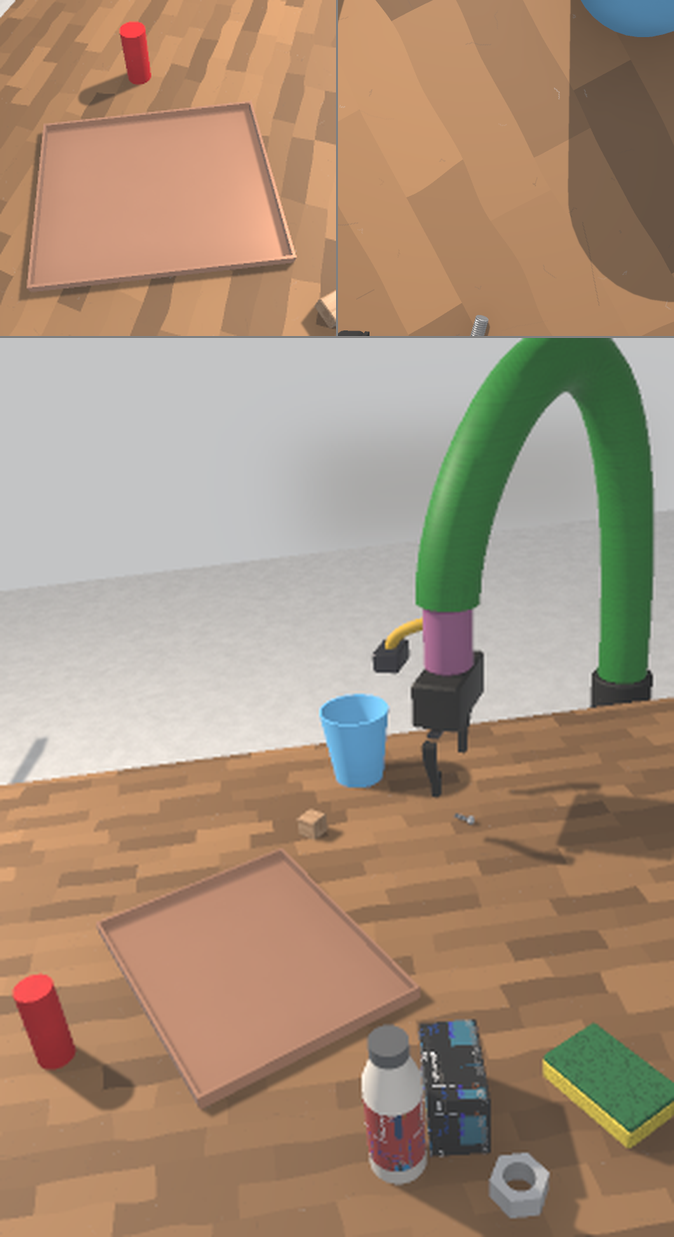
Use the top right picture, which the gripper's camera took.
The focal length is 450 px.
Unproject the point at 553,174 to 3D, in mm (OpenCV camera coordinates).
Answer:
(21, 3, 198)

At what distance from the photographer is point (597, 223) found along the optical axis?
199 mm

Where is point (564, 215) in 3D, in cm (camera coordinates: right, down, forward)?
(2.6, 2.1, 19.9)

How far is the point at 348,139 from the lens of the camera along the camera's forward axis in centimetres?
19.5

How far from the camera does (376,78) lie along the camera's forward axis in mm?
194

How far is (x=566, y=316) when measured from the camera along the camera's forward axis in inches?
7.89

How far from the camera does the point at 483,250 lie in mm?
198

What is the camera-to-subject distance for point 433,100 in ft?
0.64

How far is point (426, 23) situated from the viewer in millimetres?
194

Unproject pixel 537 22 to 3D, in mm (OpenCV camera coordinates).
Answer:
(14, -63, 195)

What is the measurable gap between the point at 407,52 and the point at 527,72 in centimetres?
5.3

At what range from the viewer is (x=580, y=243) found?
0.20 metres

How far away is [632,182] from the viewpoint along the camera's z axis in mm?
199
